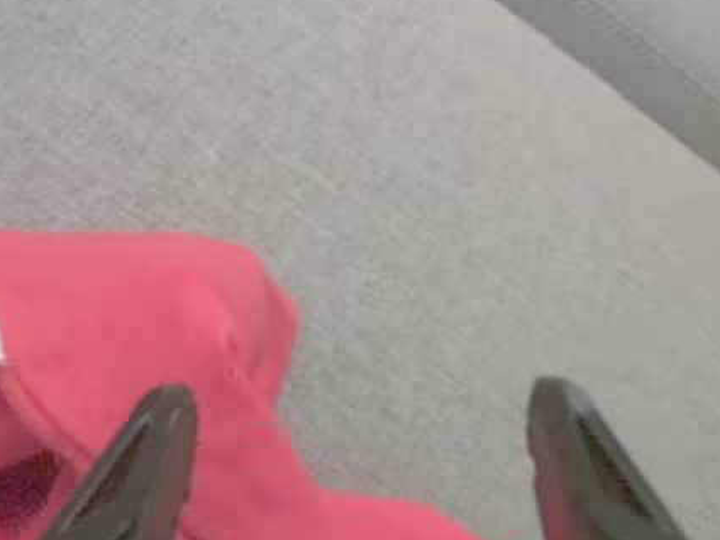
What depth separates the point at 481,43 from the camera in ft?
1.167

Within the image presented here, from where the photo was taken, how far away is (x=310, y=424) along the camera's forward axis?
0.696 ft

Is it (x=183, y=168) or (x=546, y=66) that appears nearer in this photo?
(x=183, y=168)

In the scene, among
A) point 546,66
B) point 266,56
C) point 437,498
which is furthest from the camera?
point 546,66

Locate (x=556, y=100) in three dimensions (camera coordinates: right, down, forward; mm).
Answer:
(83, -71, 359)

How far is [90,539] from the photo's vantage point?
3.09 inches

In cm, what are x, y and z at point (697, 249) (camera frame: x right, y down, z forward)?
(13.7, -0.8, 34.4)

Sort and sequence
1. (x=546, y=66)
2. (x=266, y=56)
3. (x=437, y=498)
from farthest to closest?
1. (x=546, y=66)
2. (x=266, y=56)
3. (x=437, y=498)

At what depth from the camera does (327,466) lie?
20.8 centimetres

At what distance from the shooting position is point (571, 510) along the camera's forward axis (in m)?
0.086

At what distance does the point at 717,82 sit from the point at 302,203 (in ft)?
1.219

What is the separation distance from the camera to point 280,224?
0.790ft

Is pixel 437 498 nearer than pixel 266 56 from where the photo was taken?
Yes

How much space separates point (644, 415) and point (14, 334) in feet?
0.682

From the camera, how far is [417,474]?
0.219 metres

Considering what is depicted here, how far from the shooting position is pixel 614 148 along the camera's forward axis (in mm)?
362

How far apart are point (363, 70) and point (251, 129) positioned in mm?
61

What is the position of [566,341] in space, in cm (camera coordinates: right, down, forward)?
(6.8, 2.4, 27.3)

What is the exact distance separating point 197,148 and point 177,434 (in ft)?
0.514

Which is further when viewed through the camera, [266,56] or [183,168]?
[266,56]

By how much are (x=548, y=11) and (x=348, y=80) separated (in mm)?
267

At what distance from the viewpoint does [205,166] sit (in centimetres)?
24.0

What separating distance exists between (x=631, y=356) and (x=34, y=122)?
0.200 m
